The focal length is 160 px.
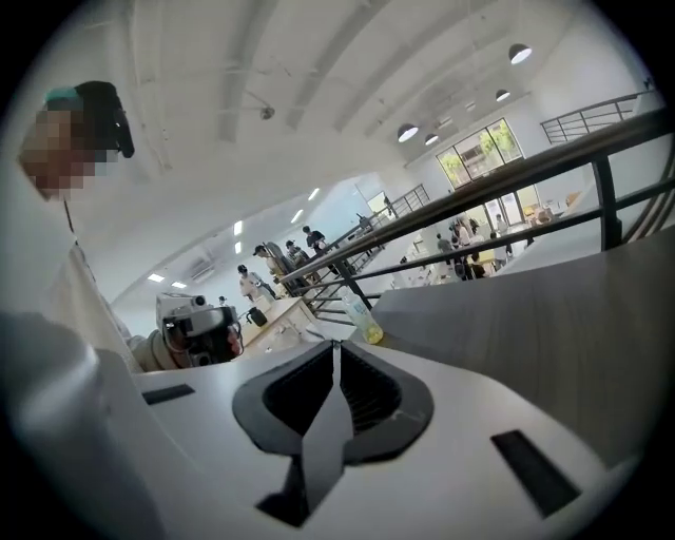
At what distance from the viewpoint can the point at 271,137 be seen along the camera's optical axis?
2643 mm

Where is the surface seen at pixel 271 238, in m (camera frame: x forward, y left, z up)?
(5.808, 2.557, 1.021)

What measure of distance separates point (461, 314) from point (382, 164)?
18.668 ft

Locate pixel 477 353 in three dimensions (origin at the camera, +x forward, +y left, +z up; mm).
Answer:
(253, -300, -191)

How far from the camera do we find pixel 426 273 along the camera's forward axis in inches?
182.65

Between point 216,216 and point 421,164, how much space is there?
7.242m

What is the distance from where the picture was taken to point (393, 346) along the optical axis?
0.434 metres

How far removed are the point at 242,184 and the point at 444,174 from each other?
23.156ft

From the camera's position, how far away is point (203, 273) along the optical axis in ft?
17.294

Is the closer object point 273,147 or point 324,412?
point 324,412

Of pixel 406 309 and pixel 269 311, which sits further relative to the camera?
pixel 269 311

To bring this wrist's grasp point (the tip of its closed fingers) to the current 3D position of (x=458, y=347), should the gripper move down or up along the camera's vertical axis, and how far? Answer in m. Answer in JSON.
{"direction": "down", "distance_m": 0.140}

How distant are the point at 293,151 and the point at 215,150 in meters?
1.543

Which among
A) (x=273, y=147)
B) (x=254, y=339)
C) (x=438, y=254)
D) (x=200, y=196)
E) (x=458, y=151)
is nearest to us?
(x=438, y=254)

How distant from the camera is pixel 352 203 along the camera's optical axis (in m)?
5.338

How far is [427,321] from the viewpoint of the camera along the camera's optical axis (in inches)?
17.22

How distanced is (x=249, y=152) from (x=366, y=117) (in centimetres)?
339.4

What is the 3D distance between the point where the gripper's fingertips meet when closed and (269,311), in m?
2.238

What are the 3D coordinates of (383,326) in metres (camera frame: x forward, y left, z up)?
(0.543, -0.162, -0.220)

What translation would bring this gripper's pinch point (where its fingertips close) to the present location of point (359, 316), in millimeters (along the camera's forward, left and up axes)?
(355, -69, -101)

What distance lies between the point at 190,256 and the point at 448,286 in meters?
7.090

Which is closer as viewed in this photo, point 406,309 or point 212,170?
point 406,309

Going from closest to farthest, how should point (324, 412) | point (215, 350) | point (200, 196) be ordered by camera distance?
point (215, 350) < point (324, 412) < point (200, 196)

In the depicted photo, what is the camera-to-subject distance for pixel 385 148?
197.73 inches

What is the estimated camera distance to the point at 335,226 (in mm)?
5662

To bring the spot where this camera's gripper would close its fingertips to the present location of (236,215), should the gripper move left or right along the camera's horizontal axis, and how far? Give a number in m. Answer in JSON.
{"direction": "left", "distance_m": 1.512}

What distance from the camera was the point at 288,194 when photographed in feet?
8.736
